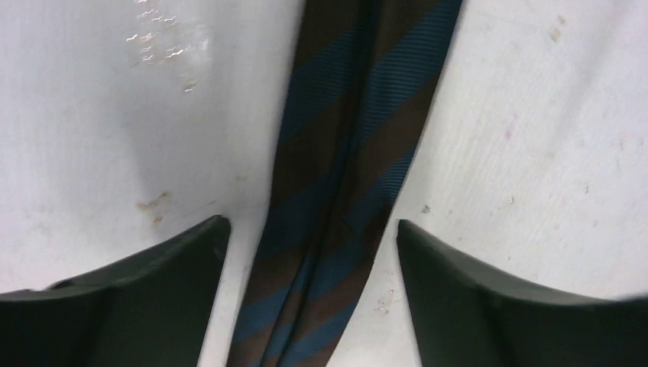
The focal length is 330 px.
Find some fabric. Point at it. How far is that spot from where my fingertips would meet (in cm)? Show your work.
Where the fingertips would meet: at (310, 225), depth: about 14.9 cm
Fabric: at (372, 43), depth: about 12.5 cm
Forward = object depth - fingertip depth = 12.5 - 14.9 = -2.4 cm
Right of the fingertips: about 2.4 cm
Down from the fingertips: about -7.1 cm
Distance = sqrt(forward^2 + right^2 + down^2) = sqrt((-2.4)^2 + 2.4^2 + (-7.1)^2) = 7.9 cm
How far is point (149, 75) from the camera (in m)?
0.119
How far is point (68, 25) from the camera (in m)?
0.108
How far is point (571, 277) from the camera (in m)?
0.216
